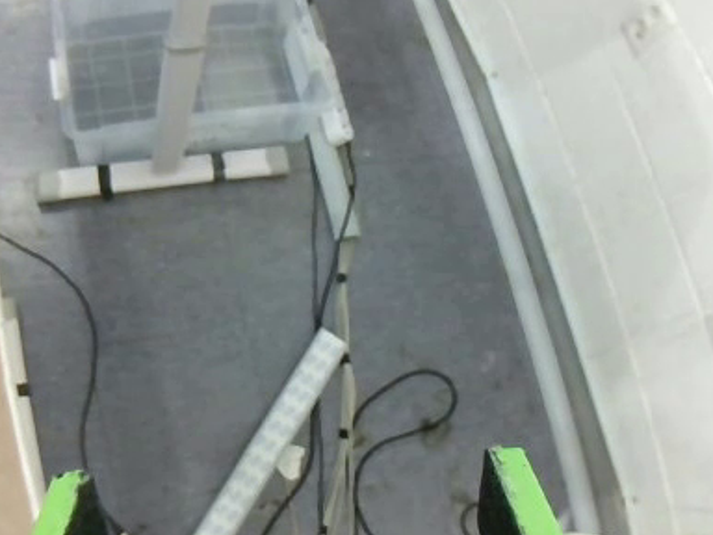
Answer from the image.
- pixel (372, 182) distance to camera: 4.7 feet
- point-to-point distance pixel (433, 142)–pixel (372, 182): 0.7 feet
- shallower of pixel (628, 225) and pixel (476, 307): pixel (628, 225)
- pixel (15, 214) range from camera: 3.9 feet
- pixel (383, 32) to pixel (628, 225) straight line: 2.5 feet
